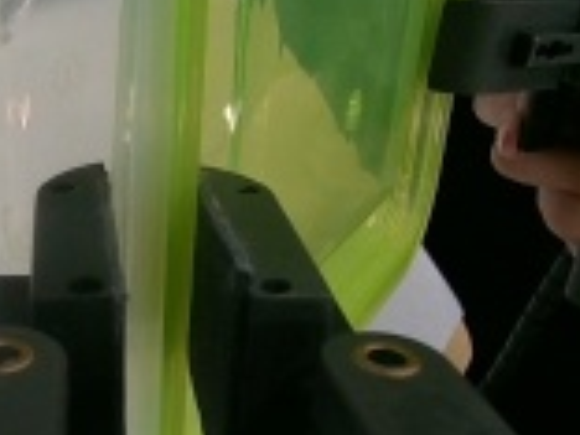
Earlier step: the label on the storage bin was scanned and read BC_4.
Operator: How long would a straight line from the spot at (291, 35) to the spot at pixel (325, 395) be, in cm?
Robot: 13.0 cm
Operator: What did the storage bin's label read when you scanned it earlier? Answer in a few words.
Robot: BC_4
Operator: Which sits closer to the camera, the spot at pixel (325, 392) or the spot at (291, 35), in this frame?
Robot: The spot at pixel (325, 392)
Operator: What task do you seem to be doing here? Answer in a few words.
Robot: Gripping a clear, green-edged plastic item
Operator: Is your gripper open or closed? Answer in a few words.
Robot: Partly open, around the plastic edge
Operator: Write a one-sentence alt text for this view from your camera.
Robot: Black gripper jaws on either side of a translucent plastic item with a bright yellow-green edge, with part of a person's hand at the right.
